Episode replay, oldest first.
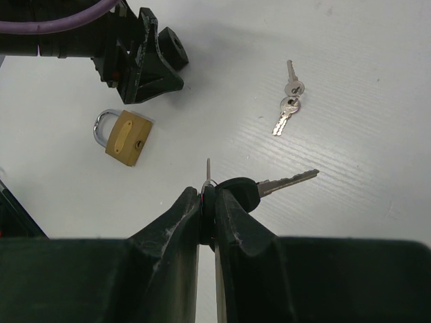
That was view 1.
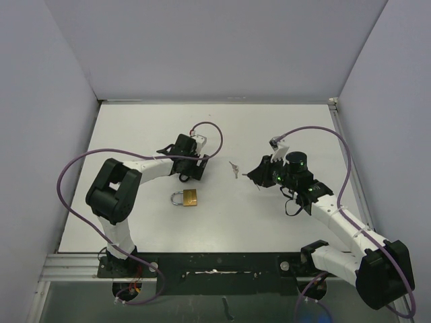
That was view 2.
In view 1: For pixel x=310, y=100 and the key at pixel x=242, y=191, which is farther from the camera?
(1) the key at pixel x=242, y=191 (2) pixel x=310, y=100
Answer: (2)
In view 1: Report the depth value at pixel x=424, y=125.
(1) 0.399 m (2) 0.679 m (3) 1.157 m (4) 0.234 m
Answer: (4)
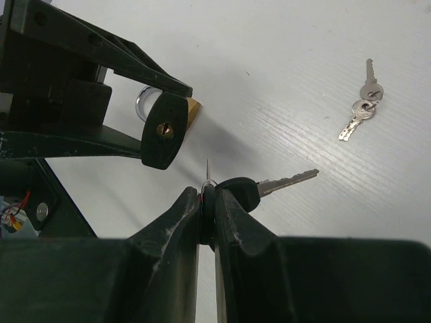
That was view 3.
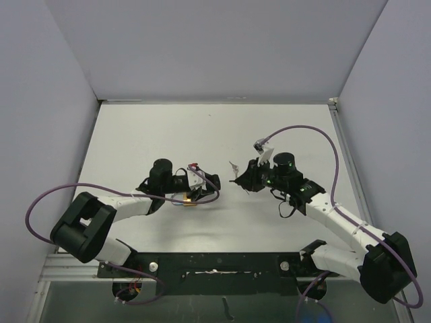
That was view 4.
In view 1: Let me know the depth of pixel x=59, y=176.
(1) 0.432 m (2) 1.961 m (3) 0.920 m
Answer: (1)
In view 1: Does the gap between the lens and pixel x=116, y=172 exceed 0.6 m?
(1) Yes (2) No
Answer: (2)
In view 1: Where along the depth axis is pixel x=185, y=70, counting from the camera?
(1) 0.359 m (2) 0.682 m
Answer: (1)
